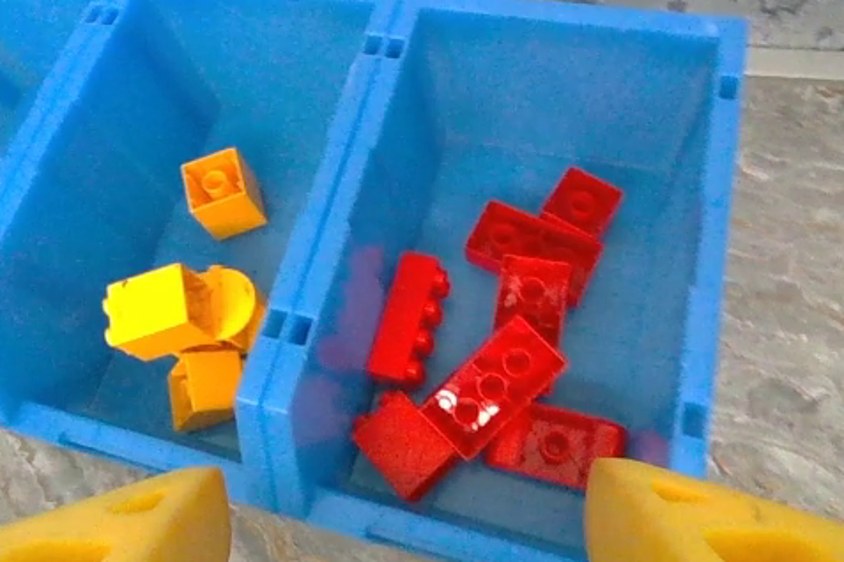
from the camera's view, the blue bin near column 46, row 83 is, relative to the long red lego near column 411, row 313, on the left.
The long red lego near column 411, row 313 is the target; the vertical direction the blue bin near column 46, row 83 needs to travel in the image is down.
